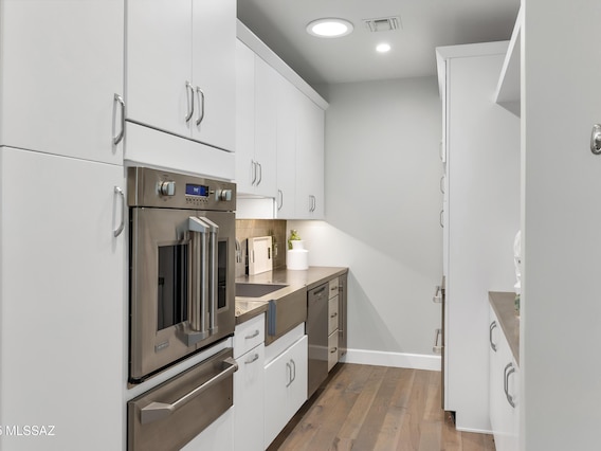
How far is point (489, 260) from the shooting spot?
2.92 meters

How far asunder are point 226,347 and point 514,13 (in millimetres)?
2562

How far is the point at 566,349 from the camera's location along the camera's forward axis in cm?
130

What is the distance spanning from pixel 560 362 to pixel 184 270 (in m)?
1.18

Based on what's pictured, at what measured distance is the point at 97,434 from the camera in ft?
4.38

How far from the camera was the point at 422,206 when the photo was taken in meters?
4.28

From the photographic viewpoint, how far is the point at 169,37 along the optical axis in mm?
1643

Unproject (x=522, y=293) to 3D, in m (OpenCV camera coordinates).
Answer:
(0.62, 0.19, 1.36)

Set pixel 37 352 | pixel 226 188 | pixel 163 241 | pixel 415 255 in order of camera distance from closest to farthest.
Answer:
pixel 37 352 → pixel 163 241 → pixel 226 188 → pixel 415 255

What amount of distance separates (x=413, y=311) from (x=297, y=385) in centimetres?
162

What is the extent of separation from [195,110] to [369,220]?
2.85 meters

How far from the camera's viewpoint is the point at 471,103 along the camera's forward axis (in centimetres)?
294

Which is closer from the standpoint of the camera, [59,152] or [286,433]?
[59,152]

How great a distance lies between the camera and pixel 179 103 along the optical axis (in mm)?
1699

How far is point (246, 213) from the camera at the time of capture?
10.8ft

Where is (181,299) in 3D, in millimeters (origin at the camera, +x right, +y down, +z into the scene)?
(-410, 254, 1692)

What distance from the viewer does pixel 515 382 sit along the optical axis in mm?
1786

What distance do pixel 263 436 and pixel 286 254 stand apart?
7.10ft

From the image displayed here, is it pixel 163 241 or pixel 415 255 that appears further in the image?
pixel 415 255

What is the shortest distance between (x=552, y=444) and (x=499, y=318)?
0.94 m

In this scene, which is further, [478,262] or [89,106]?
[478,262]

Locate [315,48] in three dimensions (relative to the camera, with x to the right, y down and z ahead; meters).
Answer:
(0.11, -1.29, 3.56)

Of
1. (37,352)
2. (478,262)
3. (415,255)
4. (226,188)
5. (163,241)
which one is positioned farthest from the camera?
(415,255)
